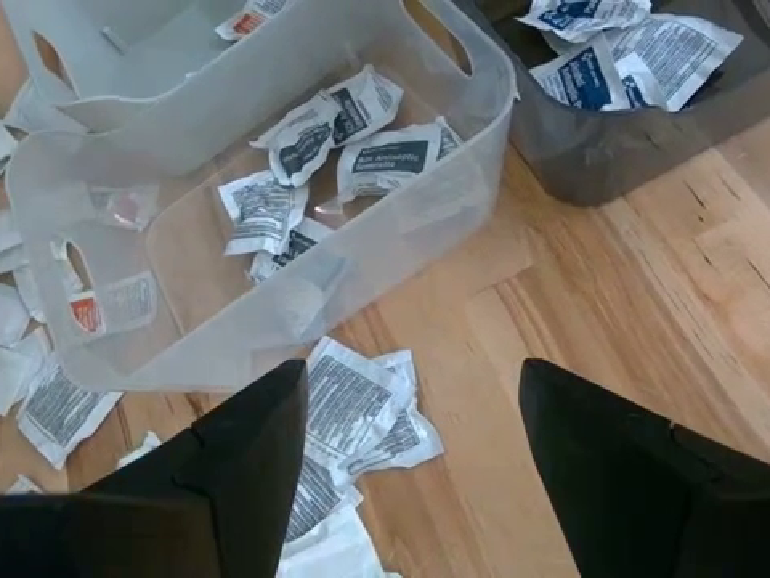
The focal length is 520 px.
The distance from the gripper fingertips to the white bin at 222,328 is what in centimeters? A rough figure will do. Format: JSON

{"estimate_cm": 10}

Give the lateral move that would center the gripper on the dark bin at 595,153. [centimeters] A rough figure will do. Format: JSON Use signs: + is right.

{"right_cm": 7}

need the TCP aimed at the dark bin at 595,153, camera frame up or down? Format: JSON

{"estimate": "up"}

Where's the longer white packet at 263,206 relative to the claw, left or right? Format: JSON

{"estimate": "left"}

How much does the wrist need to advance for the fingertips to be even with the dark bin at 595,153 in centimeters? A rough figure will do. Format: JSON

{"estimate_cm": 11}

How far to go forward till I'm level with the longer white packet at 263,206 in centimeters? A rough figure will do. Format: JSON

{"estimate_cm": 17}

